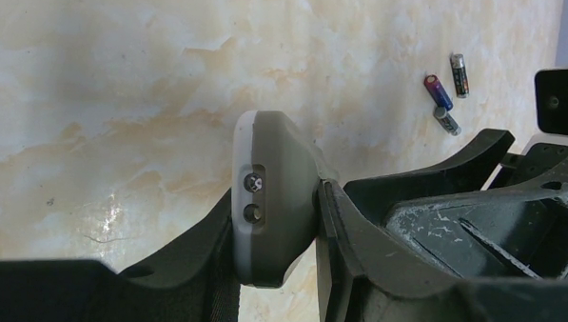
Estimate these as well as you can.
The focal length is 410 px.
depth excess of the point at <87, 183> over the point at <176, 289>: 9.1 cm
the point at <266, 270> depth from viewpoint: 10.7 cm
camera-to-point at <270, 79> distance: 21.1 cm
the point at <315, 130> depth (from camera): 24.2 cm
